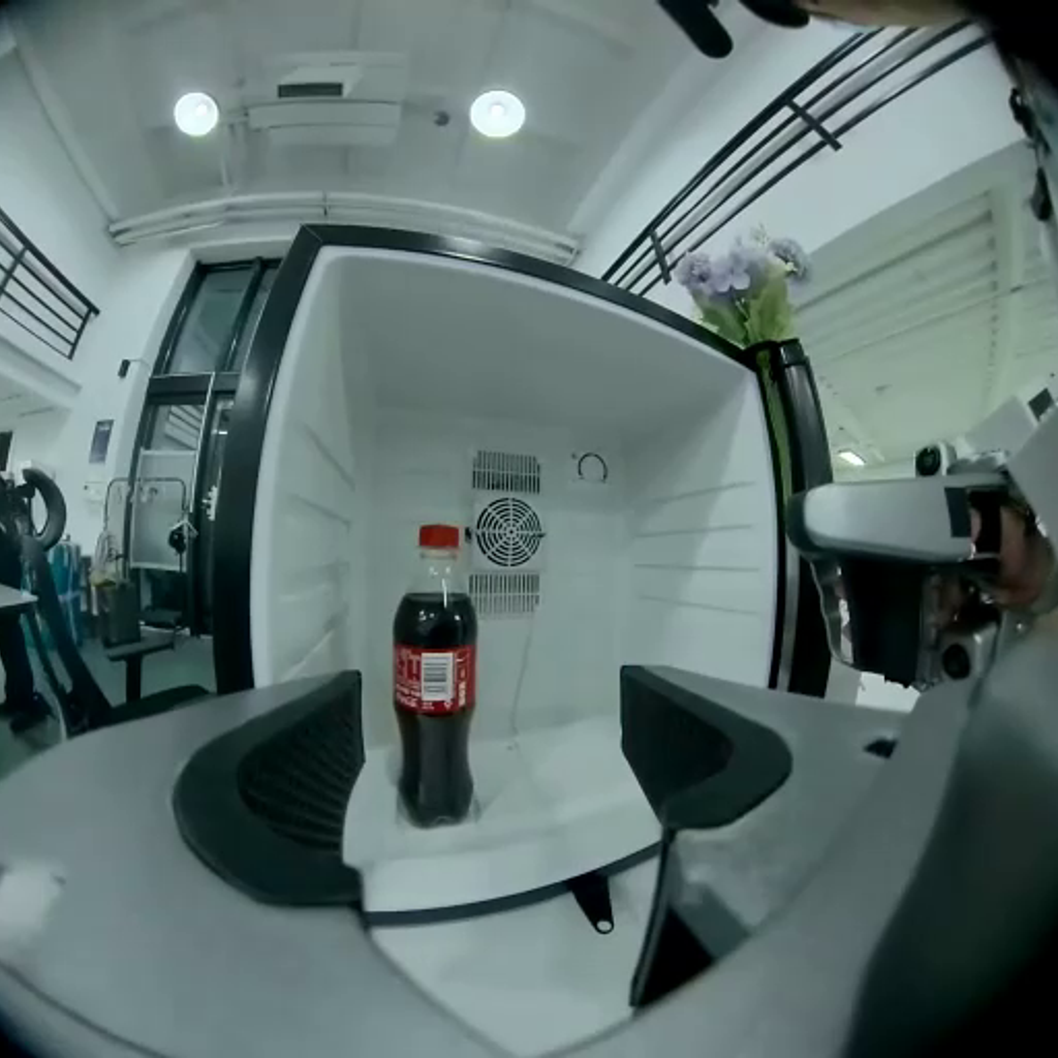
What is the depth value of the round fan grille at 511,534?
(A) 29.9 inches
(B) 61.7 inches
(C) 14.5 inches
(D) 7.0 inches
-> C
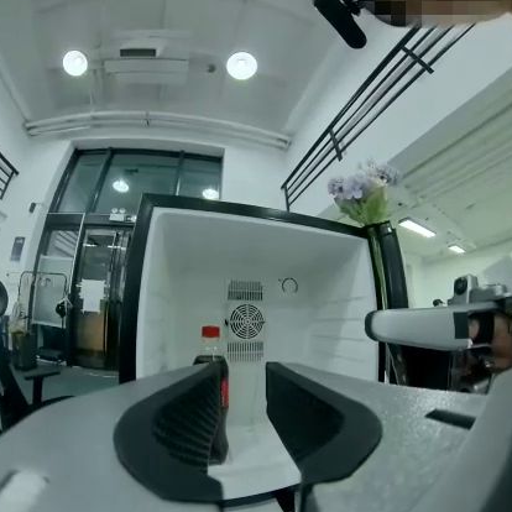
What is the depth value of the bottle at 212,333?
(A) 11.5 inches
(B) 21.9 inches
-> A
